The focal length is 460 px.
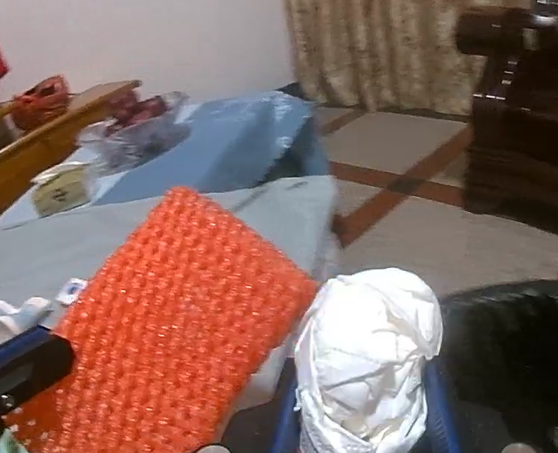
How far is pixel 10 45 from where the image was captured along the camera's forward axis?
62.26 inches

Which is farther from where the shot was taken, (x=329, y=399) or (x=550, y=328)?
(x=550, y=328)

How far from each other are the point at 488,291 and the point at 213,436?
0.803ft

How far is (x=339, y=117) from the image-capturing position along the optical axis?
96.23 inches

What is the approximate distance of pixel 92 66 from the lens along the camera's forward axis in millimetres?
1888

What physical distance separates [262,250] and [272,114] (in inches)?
37.71

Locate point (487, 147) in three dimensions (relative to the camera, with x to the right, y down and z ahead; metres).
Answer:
(0.594, -0.236, 1.211)

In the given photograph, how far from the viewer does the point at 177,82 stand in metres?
2.219

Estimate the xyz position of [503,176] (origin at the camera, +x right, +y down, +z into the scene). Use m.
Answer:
(0.643, -0.153, 1.208)

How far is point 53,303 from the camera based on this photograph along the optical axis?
1.763 feet

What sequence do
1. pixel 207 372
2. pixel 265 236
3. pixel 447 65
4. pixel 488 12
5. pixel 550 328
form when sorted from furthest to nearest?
pixel 447 65 → pixel 488 12 → pixel 265 236 → pixel 550 328 → pixel 207 372

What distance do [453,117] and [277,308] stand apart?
7.246 ft

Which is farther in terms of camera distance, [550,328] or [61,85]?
[61,85]

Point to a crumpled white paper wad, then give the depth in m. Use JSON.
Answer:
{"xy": [372, 364], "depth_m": 0.111}

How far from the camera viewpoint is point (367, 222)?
1.447m

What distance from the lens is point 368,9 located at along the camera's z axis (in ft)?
7.114

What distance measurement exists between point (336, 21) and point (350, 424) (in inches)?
100.43

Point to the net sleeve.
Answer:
[171, 349]

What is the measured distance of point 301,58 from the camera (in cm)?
266.0
